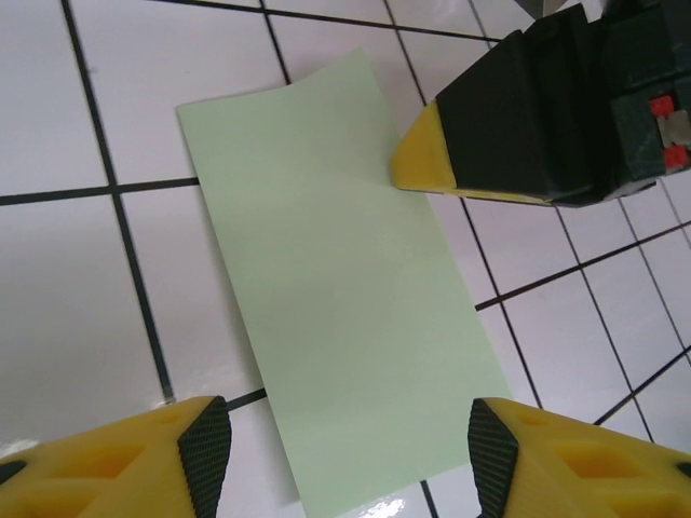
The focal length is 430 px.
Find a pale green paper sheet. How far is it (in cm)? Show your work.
Location: (373, 350)
Edge pixels: (287, 86), (416, 480)
Apparent span = sqrt((416 - 287)**2 + (480 - 86)**2) = 415 px
True span ~ 21.7 cm
Distance from the camera = focal length * true span / apparent span = 430 * 21.7 / 415 = 22.5 cm
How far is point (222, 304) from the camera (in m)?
0.19
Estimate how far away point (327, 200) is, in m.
0.23
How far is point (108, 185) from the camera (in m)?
0.18
